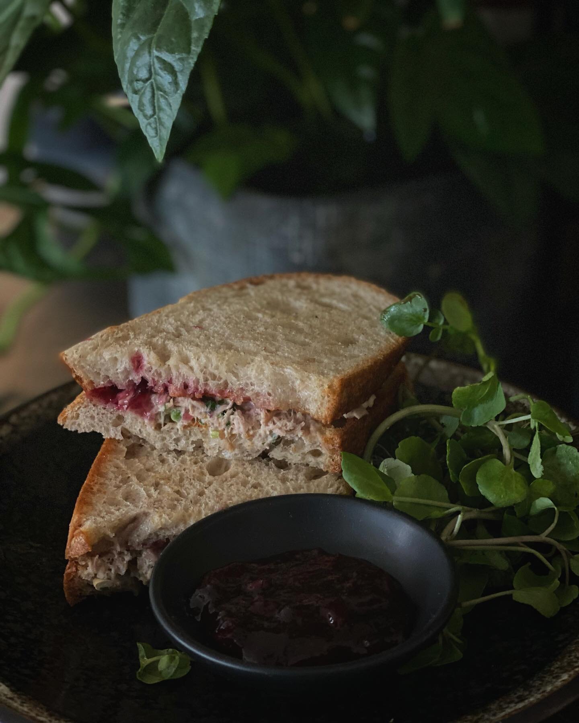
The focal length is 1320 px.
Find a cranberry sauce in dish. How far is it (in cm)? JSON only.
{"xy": [302, 609], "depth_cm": 34.2}
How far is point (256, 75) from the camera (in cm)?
72.6
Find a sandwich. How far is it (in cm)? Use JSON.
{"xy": [245, 372], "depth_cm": 41.1}
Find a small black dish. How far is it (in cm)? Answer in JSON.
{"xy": [305, 533], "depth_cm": 37.9}
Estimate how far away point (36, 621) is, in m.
0.382
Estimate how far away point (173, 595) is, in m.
0.357
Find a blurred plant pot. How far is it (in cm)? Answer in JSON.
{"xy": [346, 242], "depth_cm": 64.8}
